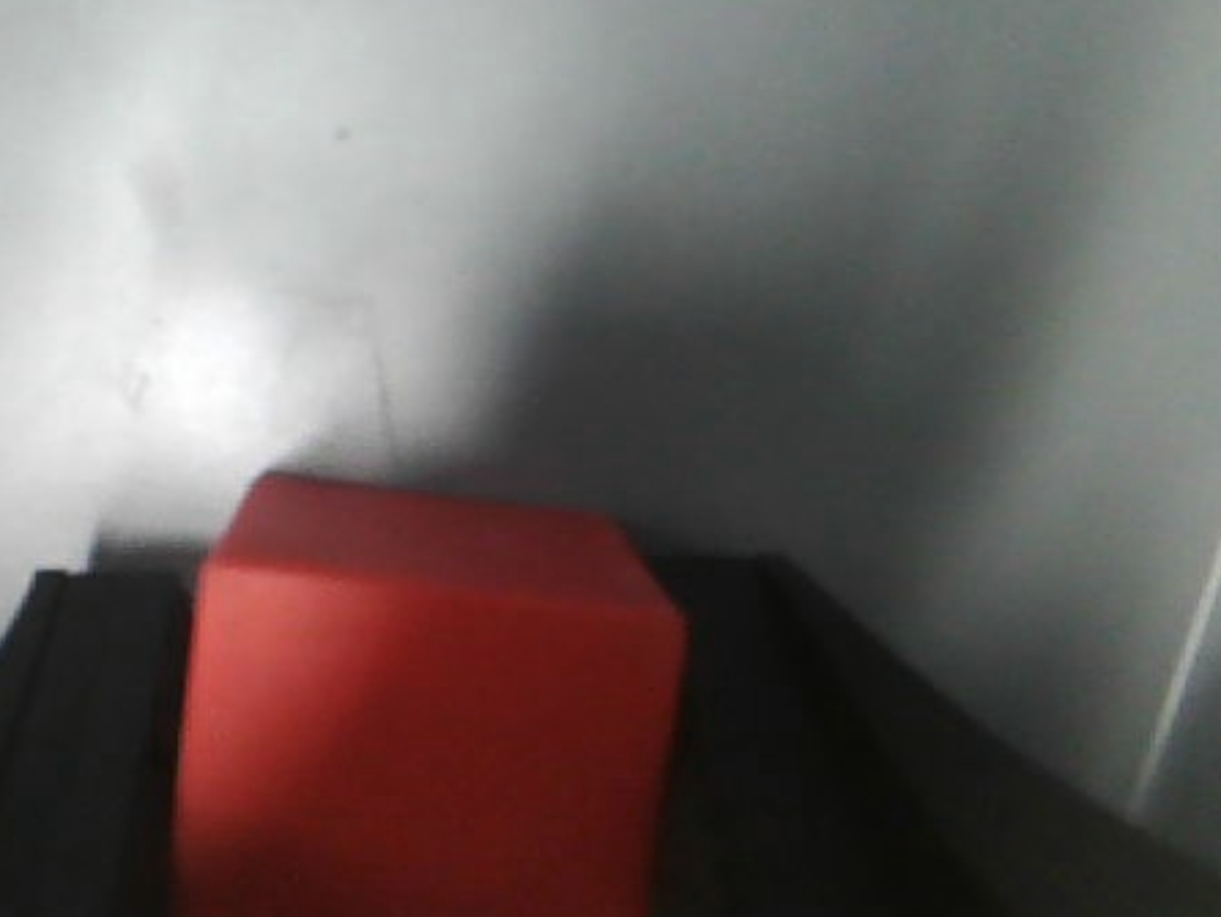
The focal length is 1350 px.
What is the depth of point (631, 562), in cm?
11.0
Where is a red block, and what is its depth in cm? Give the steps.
Location: (428, 718)
Opposite edges: (186, 728), (661, 785)
Span in pixels = √((661 − 186)² + (785 − 728)²) = 478 px
Physical span ≈ 3.4 cm
Depth = focal length × physical span ÷ span in pixels = 1350 × 3.4 ÷ 478 = 9.6 cm
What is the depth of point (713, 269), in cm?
12.9
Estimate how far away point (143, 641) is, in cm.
10.3
